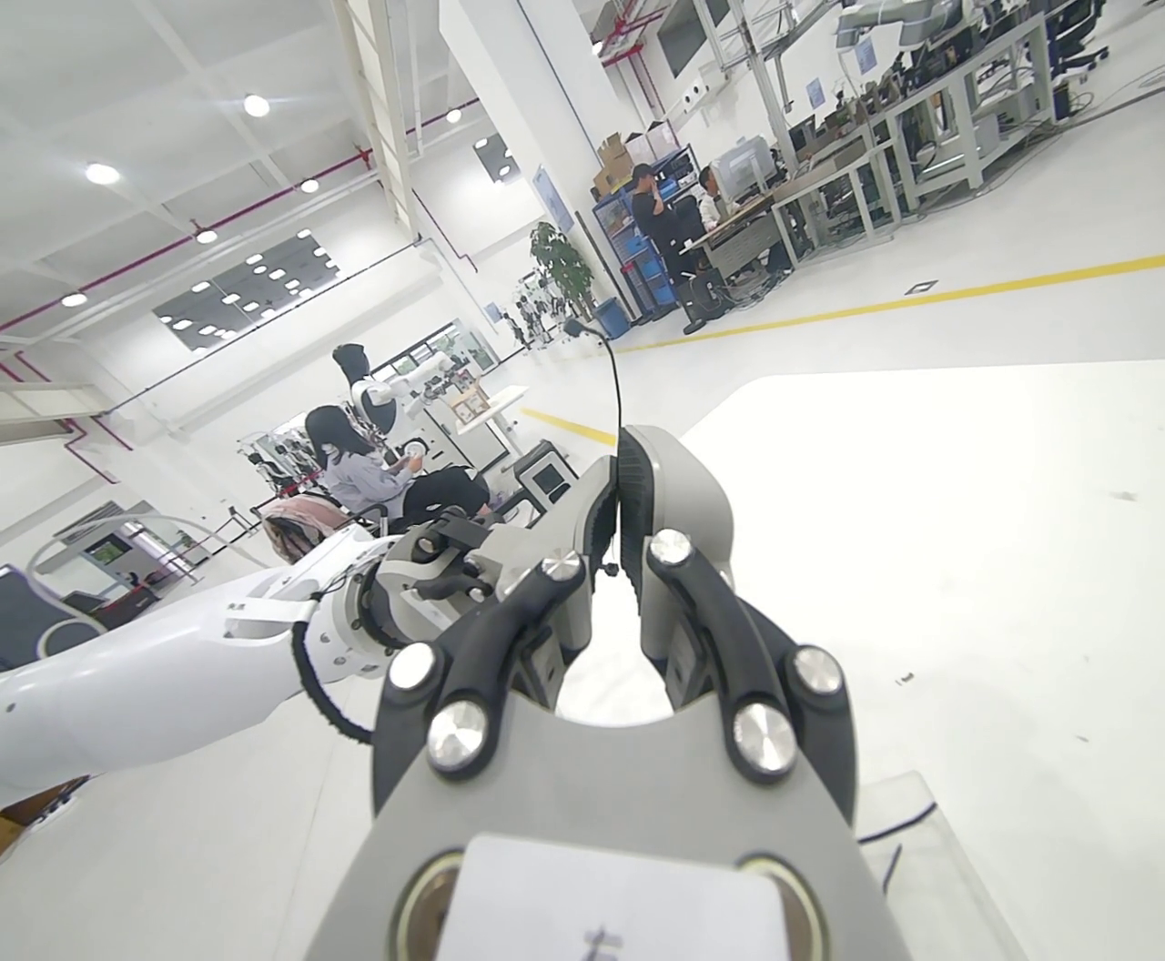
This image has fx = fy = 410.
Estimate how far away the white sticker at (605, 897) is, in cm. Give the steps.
True size: about 3.5 cm
Opposite edges: (453, 897), (779, 897)
Apparent size = 779 - 453 = 326 px
Distance = focal length * true size / apparent size = 410 * 3.5 / 326 = 4.4 cm
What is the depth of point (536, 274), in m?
5.766
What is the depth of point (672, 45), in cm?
498.9
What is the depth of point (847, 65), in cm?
338.3
